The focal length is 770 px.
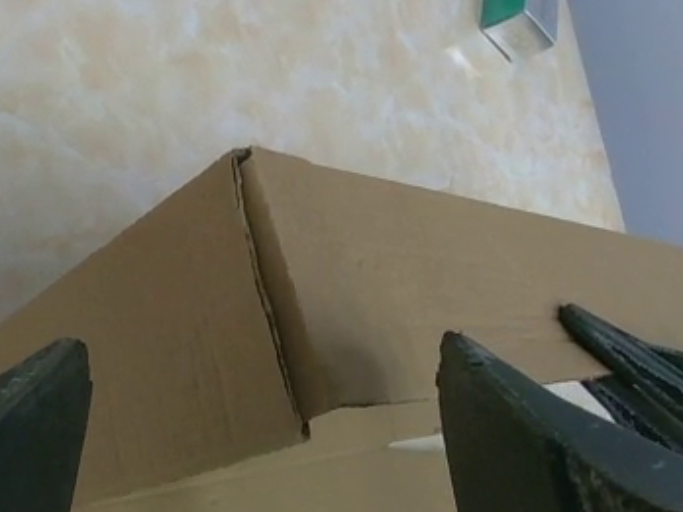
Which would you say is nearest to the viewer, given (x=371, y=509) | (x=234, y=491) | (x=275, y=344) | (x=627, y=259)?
(x=275, y=344)

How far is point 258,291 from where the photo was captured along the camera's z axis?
156 millimetres

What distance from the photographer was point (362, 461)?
43.3 centimetres

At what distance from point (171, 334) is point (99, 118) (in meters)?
0.202

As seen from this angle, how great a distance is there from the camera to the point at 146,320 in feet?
0.602

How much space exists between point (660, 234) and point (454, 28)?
34.5 centimetres

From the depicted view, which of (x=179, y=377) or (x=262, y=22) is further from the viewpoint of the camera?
(x=262, y=22)

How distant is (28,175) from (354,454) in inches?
9.13

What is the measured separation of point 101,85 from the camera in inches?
13.80

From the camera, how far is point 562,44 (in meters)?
0.752

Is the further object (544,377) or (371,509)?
(371,509)

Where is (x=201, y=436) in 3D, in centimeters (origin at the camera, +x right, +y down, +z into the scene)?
(-3.1, 4.0, 16.6)

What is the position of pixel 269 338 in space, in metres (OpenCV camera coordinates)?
(-0.015, 0.017, 0.153)

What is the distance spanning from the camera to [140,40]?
37.3 cm

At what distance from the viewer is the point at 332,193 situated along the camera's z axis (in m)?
0.181

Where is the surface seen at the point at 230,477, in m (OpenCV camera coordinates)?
(-0.053, 0.106, 0.362)

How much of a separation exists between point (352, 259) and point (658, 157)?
0.709 meters

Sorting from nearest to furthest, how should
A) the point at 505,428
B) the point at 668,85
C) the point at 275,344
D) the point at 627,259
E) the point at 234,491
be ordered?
the point at 505,428 < the point at 275,344 < the point at 627,259 < the point at 234,491 < the point at 668,85

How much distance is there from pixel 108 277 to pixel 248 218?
5.6 cm

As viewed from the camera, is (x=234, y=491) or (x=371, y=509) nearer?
(x=234, y=491)

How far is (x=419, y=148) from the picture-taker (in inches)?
21.15

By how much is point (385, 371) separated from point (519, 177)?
49.8 cm

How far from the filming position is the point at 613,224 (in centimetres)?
75.6
